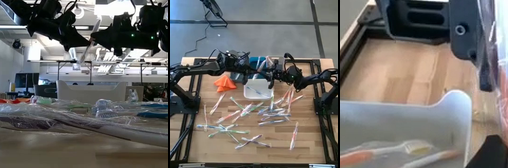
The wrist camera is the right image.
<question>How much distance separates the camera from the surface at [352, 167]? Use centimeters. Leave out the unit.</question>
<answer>34.1</answer>
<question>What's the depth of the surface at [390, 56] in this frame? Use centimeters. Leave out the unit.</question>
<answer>55.3</answer>
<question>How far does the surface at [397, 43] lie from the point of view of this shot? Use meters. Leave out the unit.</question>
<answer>0.580</answer>
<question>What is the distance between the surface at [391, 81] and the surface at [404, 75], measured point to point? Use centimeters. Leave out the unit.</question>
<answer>2.3</answer>
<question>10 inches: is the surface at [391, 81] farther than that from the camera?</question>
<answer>yep</answer>
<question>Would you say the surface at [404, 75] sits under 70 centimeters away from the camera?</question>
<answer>yep</answer>
